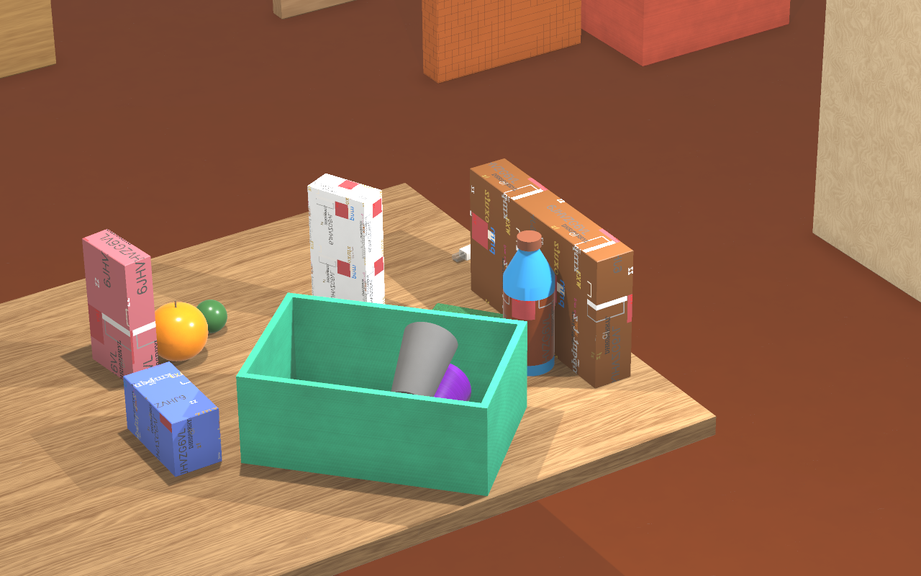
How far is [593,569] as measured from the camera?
4.34m

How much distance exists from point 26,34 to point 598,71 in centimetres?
120.1

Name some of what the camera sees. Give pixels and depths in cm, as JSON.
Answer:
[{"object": "box", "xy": [346, 240], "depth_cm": 352.1}]

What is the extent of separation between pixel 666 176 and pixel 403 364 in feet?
7.42

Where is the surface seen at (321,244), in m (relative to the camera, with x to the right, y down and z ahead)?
(-0.176, -0.055, 3.548)

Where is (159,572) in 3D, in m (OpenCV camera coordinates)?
(-0.335, 0.316, 3.122)

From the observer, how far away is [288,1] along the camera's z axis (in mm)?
6117

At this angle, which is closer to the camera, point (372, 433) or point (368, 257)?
point (372, 433)

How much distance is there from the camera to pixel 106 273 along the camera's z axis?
3.42 metres

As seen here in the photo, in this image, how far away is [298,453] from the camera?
3.28 metres

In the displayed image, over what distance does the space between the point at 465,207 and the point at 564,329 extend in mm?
1915

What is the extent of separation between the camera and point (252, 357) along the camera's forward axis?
10.787 feet

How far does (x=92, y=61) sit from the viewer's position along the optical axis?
5.96 metres

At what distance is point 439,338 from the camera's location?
329.3 centimetres

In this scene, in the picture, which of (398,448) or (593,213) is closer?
(398,448)

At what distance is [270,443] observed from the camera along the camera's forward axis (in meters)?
3.29

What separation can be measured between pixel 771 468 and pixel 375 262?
1.25 m

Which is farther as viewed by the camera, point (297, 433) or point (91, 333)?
point (91, 333)
